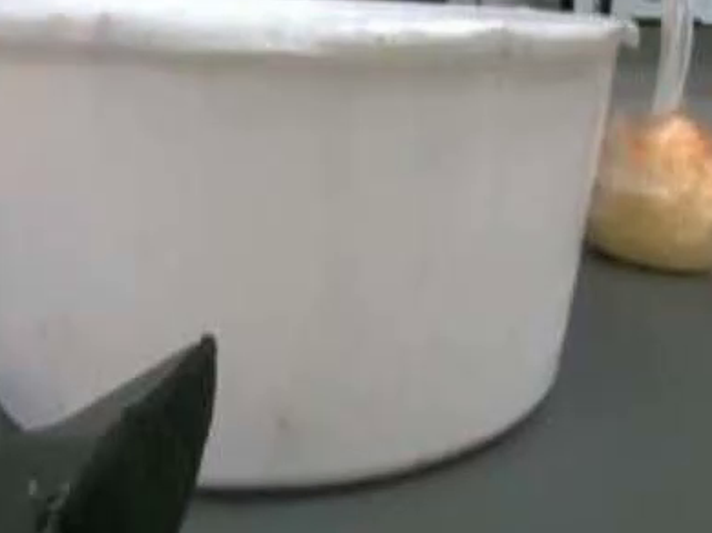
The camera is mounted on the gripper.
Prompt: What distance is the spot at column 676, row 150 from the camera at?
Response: 17.5 in

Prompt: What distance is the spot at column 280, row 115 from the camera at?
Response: 8.9 in

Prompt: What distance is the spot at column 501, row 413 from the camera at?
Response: 11.2 in

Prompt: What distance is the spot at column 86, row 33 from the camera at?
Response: 8.4 in

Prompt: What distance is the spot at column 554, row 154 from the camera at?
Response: 10.5 in

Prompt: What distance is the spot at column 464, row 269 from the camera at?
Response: 10.2 in

